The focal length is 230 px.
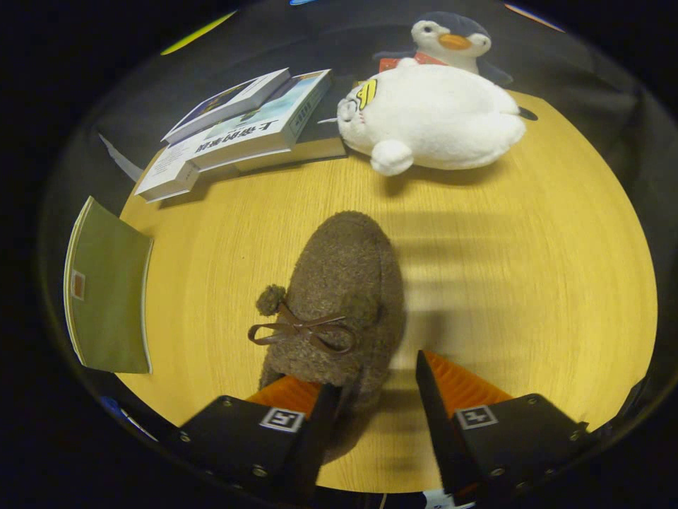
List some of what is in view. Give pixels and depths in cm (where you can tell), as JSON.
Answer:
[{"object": "green booklet", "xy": [109, 290]}, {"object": "white plush toy", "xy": [436, 116], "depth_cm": 14.2}, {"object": "penguin toy", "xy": [452, 38]}, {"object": "brown fuzzy shoe", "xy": [343, 290], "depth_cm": 13.0}]

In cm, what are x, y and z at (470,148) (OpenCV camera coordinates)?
(10.4, -10.5, 15.1)

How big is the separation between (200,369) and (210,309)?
84mm

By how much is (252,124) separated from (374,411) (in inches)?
14.36

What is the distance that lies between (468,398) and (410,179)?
23.0 centimetres

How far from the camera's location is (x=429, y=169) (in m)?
0.229

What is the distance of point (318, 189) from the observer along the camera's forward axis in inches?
9.96

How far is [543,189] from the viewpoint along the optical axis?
0.595ft

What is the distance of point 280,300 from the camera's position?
0.142 meters

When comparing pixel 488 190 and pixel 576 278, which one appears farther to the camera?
pixel 488 190

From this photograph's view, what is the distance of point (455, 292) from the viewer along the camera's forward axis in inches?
6.68

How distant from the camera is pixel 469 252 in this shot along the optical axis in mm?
180

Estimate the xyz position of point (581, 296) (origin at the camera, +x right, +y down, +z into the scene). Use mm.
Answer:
(228, 45, 125)

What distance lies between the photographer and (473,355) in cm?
14.3

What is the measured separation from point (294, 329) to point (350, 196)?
168mm

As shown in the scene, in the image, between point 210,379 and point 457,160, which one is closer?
point 457,160

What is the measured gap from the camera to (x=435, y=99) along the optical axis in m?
0.135

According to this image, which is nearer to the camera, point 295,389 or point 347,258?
point 295,389
